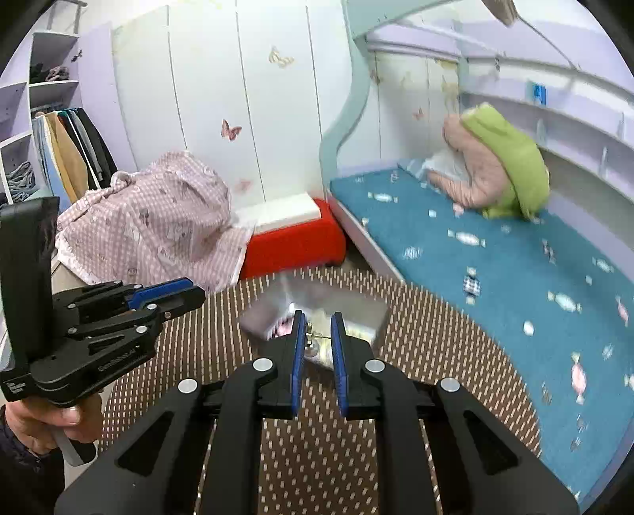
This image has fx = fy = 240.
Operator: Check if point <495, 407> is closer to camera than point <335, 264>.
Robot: yes
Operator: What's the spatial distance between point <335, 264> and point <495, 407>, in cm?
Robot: 131.5 cm
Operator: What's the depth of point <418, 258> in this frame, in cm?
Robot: 82.6 cm
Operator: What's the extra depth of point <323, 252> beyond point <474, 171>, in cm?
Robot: 42.0 cm
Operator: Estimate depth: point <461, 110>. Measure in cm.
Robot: 137.7 cm
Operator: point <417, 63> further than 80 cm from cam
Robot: yes
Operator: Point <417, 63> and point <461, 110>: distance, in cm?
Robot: 52.0 cm
